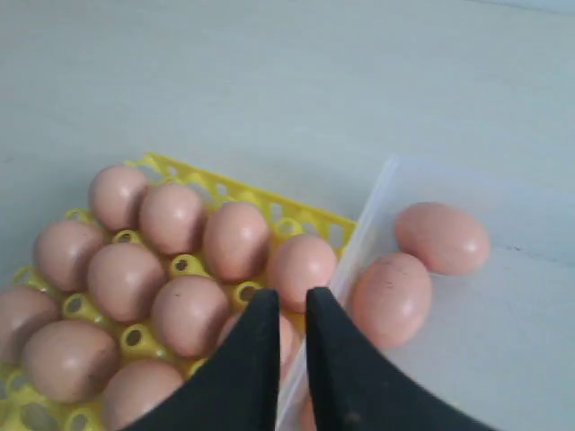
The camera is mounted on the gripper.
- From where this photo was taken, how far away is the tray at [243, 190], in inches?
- 12.3 in
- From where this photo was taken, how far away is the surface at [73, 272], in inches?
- 10.5 in
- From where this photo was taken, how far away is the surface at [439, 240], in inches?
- 10.4 in
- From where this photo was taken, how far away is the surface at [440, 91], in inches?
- 15.2 in
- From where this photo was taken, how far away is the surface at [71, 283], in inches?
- 10.5 in
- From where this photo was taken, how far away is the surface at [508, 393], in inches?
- 10.0 in
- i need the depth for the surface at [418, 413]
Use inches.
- 2.5 in
